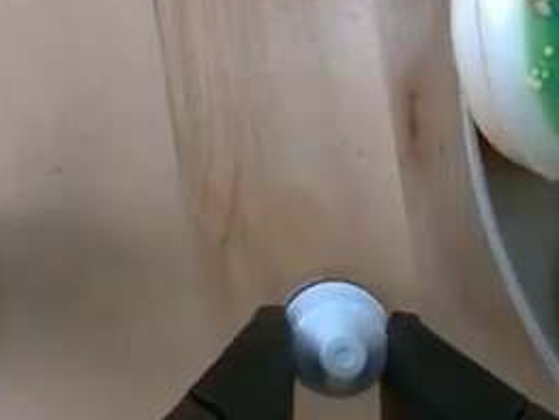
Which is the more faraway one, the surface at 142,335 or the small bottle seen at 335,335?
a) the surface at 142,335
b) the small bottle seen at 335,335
a
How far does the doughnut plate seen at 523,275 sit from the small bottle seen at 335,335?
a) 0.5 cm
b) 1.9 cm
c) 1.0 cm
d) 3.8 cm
d
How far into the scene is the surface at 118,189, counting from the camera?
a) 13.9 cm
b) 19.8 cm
a
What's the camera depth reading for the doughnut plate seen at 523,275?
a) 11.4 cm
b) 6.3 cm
a
